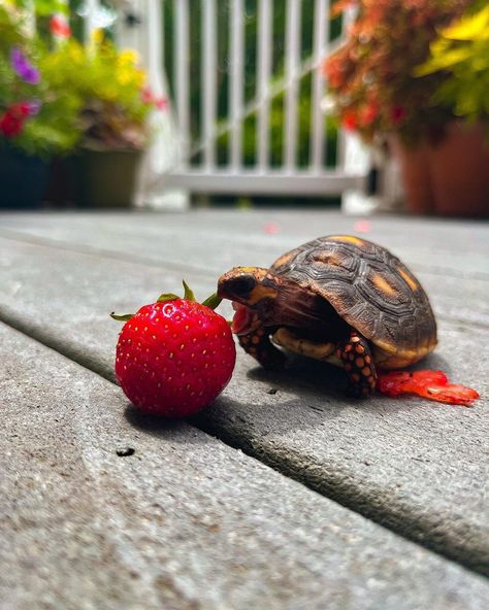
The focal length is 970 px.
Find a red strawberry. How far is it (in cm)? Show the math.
Pixel: (174, 356)
Endpoints: (136, 406), (217, 301)
Span in pixels = sqrt((217 - 136)^2 + (406 - 301)^2) = 133 px
Physical span ≈ 3.3 cm
Depth = focal length * physical span / span in pixels = 970 * 3.3 / 133 = 24.1 cm
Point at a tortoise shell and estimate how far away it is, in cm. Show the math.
Pixel: (365, 291)
Endpoints: (297, 247), (435, 340)
Span in pixels = sqrt((435 - 297)^2 + (340 - 247)^2) = 166 px
Physical span ≈ 4.9 cm
Depth = focal length * physical span / span in pixels = 970 * 4.9 / 166 = 28.6 cm
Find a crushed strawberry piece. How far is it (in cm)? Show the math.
Pixel: (426, 386)
Endpoints: (379, 378), (478, 396)
Span in pixels = sqrt((478 - 379)^2 + (396 - 378)^2) = 101 px
Physical span ≈ 2.8 cm
Depth = focal length * physical span / span in pixels = 970 * 2.8 / 101 = 26.9 cm
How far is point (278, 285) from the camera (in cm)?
27.3
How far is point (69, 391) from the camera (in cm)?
26.1
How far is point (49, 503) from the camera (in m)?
0.207
